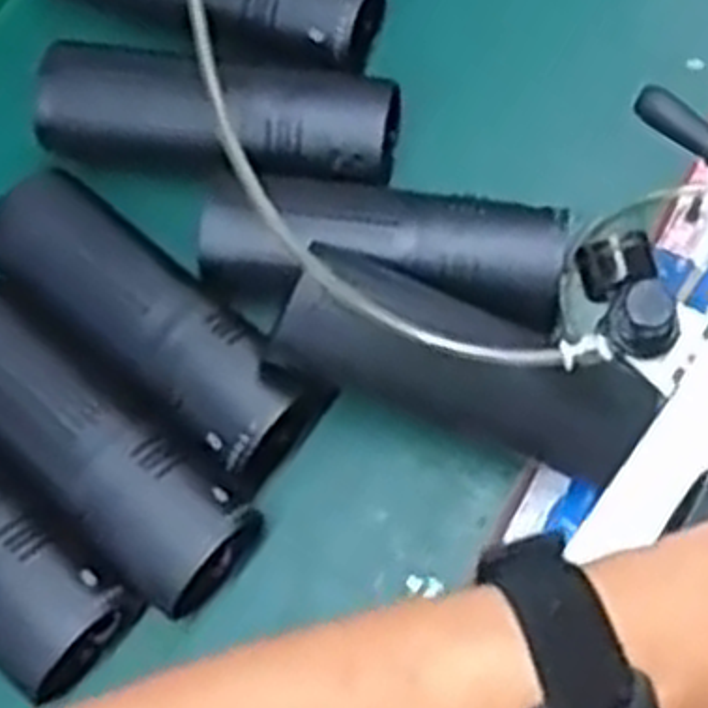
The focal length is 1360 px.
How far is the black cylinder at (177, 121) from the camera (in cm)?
63.6
